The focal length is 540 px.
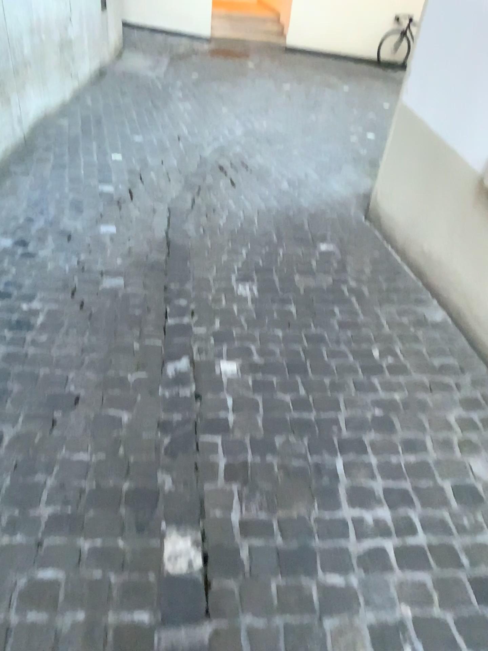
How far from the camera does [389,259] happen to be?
3.17 meters

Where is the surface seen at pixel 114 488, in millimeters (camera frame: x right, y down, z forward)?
(-383, 505, 1614)

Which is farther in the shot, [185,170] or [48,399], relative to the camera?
[185,170]

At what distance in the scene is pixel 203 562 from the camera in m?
1.43

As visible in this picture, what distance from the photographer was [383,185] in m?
3.31

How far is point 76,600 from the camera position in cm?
131

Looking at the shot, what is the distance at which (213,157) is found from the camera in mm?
4859

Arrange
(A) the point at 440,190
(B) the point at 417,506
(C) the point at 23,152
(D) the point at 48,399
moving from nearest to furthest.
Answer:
(B) the point at 417,506, (D) the point at 48,399, (A) the point at 440,190, (C) the point at 23,152

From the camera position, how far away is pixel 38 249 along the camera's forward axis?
9.58 feet

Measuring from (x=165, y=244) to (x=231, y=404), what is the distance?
1.46 m

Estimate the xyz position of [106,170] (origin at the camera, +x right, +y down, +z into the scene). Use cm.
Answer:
(-106, -115, 421)

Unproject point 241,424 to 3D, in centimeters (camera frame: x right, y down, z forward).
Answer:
(-1, 37, 191)

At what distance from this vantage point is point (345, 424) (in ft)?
6.36

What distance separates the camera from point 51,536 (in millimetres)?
1452

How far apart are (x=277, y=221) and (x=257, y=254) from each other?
0.59 meters

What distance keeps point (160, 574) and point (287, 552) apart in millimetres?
344

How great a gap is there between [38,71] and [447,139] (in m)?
3.31

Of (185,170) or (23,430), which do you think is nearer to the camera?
(23,430)

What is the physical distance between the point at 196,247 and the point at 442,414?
68.1 inches

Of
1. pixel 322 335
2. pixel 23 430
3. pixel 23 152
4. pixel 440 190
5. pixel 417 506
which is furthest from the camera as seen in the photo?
pixel 23 152

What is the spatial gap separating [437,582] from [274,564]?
1.40 ft

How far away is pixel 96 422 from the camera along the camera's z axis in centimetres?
185

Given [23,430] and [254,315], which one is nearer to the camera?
[23,430]
